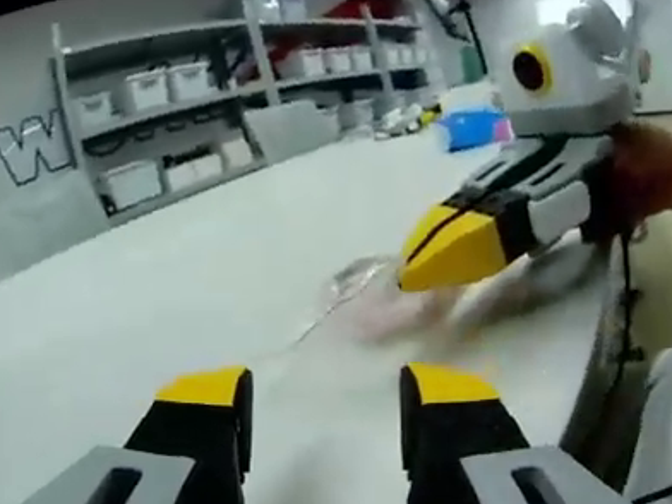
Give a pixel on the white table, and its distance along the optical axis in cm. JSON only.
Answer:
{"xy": [112, 314], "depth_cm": 32.5}

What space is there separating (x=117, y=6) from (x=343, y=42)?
2524mm

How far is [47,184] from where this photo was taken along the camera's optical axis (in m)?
1.10

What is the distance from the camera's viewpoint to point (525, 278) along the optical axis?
203 millimetres

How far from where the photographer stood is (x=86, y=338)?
28.1 cm

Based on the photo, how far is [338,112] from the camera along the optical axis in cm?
320.9

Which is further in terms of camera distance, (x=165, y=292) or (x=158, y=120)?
(x=158, y=120)

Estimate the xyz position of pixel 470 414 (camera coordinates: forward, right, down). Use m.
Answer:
(0.080, 0.033, 0.041)

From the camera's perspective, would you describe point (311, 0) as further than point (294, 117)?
Yes

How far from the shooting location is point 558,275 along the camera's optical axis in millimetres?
192

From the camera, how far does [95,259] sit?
628 millimetres

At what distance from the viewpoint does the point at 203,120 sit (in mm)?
2923

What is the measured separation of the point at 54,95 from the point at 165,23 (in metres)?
1.22

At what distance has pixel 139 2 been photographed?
90.45 inches

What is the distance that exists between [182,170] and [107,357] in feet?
8.46

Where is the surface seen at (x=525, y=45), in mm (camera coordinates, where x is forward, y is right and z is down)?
(153, 104, -107)

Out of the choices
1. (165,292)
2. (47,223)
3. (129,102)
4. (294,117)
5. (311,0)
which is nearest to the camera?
(165,292)

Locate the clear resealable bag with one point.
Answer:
(359,299)

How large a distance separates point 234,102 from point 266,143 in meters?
1.86
